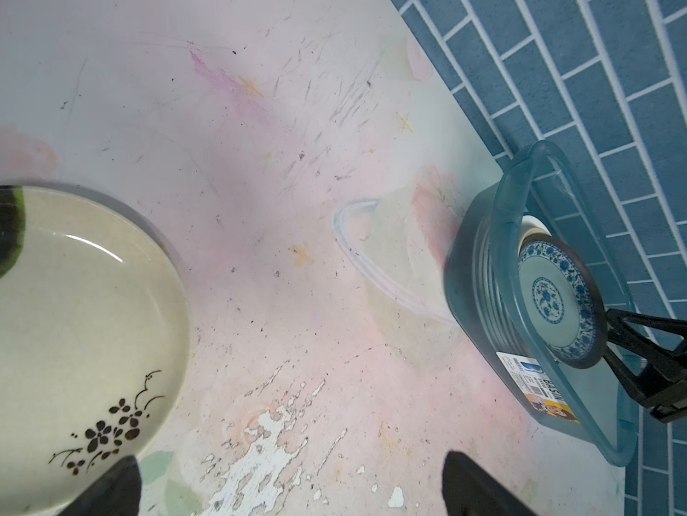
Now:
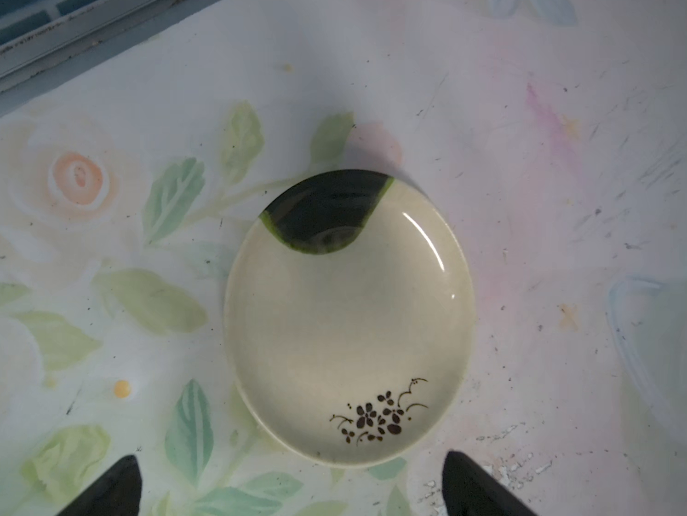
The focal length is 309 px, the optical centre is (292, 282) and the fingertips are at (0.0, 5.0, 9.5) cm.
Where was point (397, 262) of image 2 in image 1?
[85, 268]
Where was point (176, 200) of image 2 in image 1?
out of view
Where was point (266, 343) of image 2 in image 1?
out of view
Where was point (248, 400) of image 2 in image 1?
out of view
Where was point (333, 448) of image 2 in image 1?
[53, 490]
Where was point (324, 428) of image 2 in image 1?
[42, 473]
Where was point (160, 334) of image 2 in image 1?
out of view
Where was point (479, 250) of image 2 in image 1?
[188, 226]
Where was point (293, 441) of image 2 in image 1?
out of view
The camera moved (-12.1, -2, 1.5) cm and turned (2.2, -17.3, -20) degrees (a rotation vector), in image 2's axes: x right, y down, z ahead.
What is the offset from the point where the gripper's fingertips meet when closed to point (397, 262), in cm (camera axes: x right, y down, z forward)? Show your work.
In image 1: (85, 268)
Lens distortion: small
Corrected for the turn = (85, 268) rotated by (-2.2, 17.3, 20) degrees = (212, 235)
Shift in x = 212 - 397 = -185 px
Pixels from centre = 212 - 292 = -80 px
Depth = (focal length * move right - pixels from centre * move ahead) / shift = (309 * (-12.1) - (-80) * 1.5) / (-185) = (-3738.9 - (-120)) / (-185) = -3618.9 / (-185) = 19.6 cm
Right of the camera = (x - centre x) * depth / focal length = (397 - 292) * 19.6 / 309 = 6.7 cm
Down from the camera = (y - centre y) * depth / focal length = (262 - 282) * 19.6 / 309 = -1.3 cm
Offset = (right, down, depth) - fingertips = (6.7, -1.3, 19.6) - (0.0, 5.0, 9.5) = (6.7, -6.3, 10.1) cm
Between the fingers? no
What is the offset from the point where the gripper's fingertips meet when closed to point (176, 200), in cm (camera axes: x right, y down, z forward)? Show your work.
In image 1: out of view, so can't triangulate
Depth by eye ≈ 16.1 cm
Right of the camera ≈ -6.1 cm
Down from the camera ≈ -4.0 cm
Offset = (right, down, depth) - fingertips = (-6.1, -4.0, 16.1) - (0.0, 5.0, 9.5) = (-6.1, -9.0, 6.6) cm
Between the fingers? no
